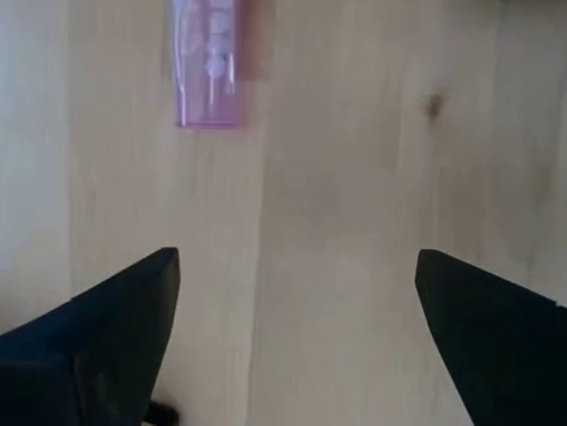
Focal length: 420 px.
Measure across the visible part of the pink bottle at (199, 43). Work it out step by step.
True span ≈ 2.5 cm
Endpoints: (173, 43), (238, 43)
Apparent span = 238 - 173 = 65 px
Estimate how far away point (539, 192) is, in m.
0.133
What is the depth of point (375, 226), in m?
0.152
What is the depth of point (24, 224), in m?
0.213
